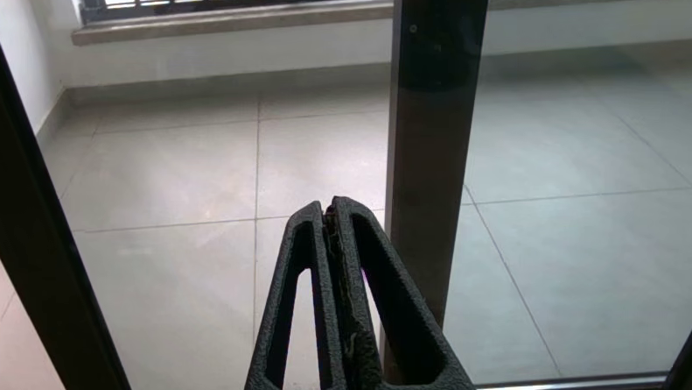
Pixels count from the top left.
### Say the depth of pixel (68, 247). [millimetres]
The camera is 620 mm from pixel (68, 247).

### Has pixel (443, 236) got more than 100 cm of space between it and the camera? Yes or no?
No

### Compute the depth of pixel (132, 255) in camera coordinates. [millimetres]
I'd estimate 1267 mm.

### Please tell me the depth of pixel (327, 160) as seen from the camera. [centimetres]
156.6 cm or so.

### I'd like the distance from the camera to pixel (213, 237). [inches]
Depth: 52.2 in.

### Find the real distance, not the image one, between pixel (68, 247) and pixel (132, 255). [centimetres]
They're about 67.7 cm apart.

